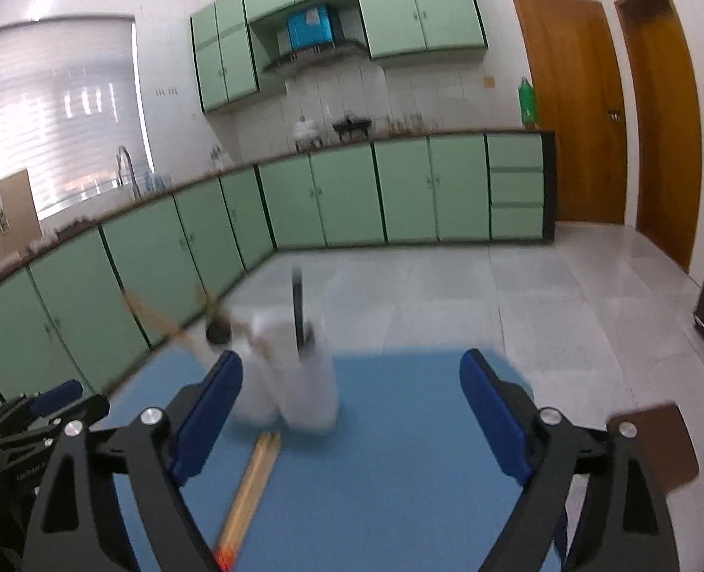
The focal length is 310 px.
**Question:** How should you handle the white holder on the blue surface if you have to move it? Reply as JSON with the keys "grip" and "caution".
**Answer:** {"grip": "hold it firmly by its sides and keep it upright", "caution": "move slowly so the things standing in it don't tip out"}

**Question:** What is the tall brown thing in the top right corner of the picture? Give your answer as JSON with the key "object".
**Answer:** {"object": "door"}

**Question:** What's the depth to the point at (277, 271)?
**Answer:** 217.5 centimeters or so.

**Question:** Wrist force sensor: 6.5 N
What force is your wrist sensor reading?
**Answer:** My wrist force sensor reads 6.5 N.

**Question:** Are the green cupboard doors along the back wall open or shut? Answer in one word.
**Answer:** Shut

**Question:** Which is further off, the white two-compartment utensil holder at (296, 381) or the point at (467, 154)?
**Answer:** The farther one is the point at (467, 154).

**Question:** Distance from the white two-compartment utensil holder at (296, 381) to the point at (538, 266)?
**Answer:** Close to 174.8 centimeters.

